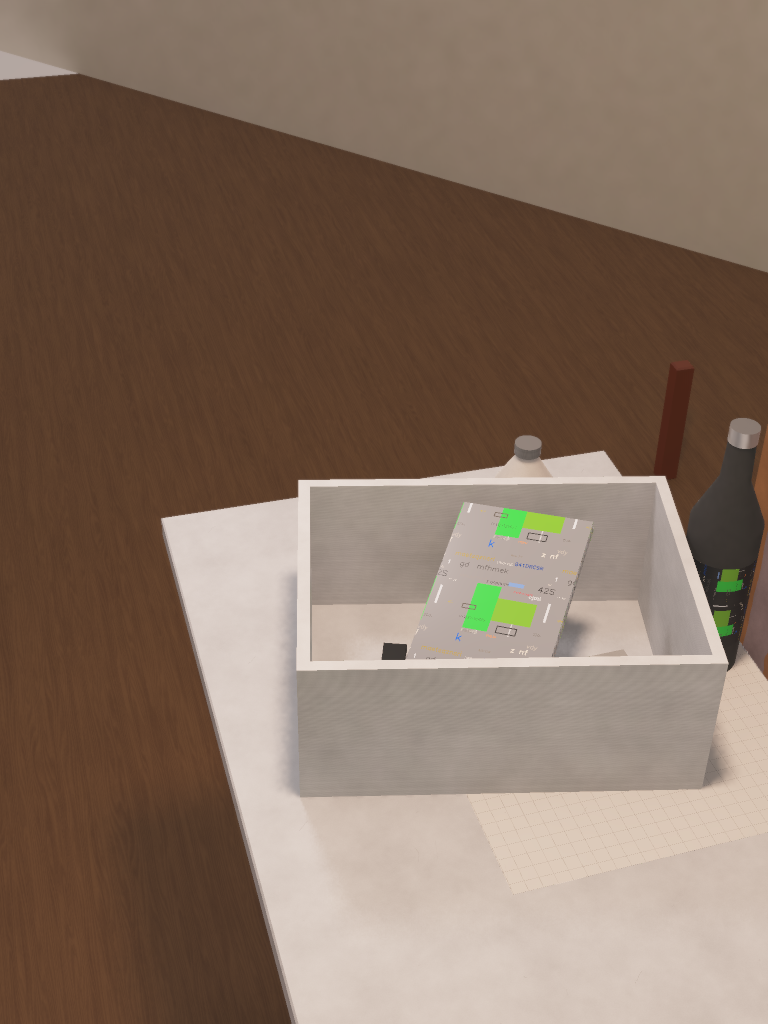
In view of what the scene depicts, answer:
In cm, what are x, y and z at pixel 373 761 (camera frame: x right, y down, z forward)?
(-1.0, 24.1, 140.5)

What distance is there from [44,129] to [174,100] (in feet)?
1.69

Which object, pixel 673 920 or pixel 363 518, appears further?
pixel 363 518

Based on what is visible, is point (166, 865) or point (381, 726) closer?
point (381, 726)

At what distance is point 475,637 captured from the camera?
4.764ft

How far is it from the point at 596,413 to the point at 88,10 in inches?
112.12

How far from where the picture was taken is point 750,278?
431.9cm

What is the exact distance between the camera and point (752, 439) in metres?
1.42

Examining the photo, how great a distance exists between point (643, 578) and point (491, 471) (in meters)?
0.31

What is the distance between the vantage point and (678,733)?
140.0 centimetres

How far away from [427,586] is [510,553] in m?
0.17

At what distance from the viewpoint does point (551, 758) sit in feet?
4.64

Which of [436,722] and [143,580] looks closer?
[436,722]

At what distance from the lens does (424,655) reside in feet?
4.76

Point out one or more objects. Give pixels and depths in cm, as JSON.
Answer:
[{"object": "book", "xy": [502, 585], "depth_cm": 148.2}]

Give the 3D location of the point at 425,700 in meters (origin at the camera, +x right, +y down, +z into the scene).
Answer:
(0.039, 0.176, 1.359)

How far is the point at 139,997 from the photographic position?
2.32 meters

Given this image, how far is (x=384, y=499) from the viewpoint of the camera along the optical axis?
1575mm
